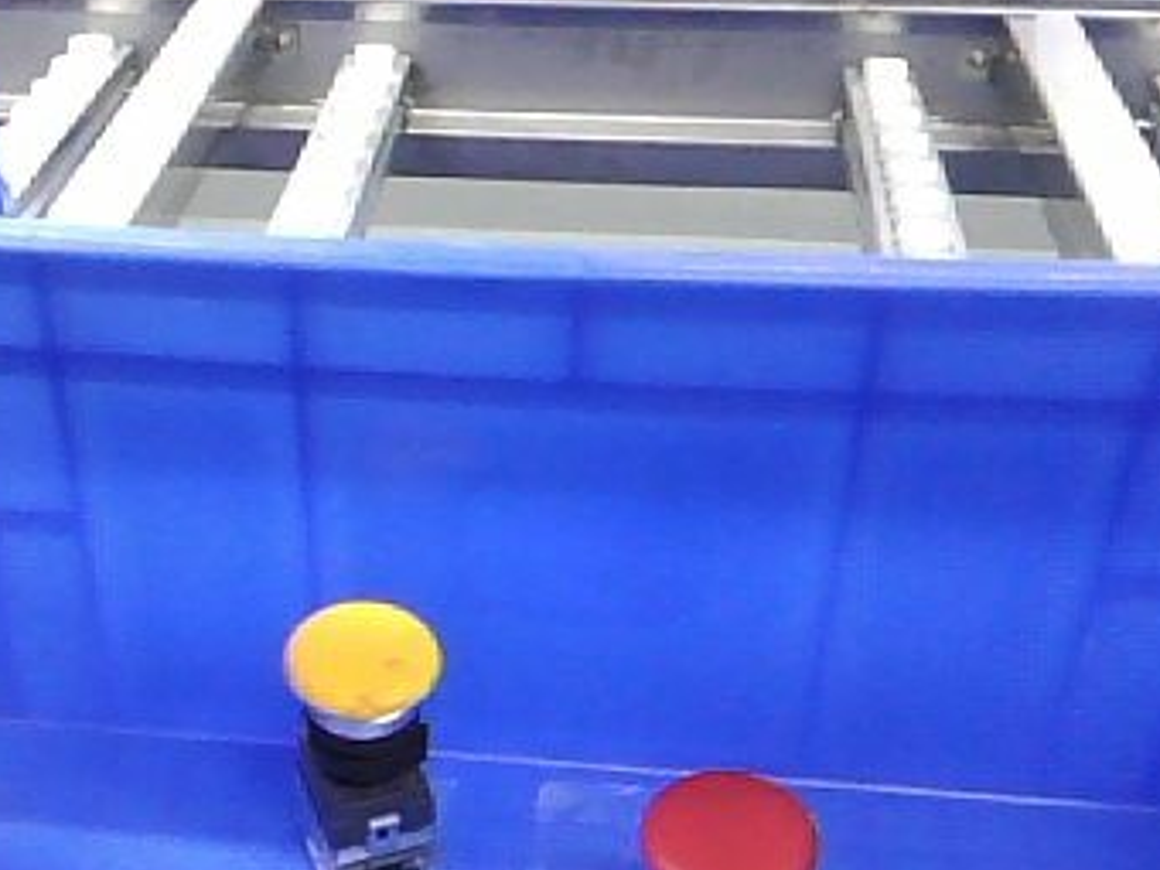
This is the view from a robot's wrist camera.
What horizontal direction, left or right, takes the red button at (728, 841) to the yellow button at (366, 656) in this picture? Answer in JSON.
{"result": "left"}
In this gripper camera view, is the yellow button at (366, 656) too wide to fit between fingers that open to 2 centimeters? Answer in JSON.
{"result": true}
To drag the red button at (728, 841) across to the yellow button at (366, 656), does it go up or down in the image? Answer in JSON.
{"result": "up"}
